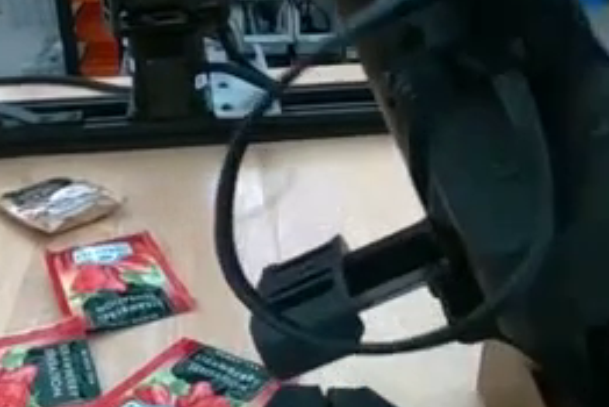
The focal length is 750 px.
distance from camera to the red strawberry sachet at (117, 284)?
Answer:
39.1 centimetres.
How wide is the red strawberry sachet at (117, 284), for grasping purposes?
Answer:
6.0 centimetres.
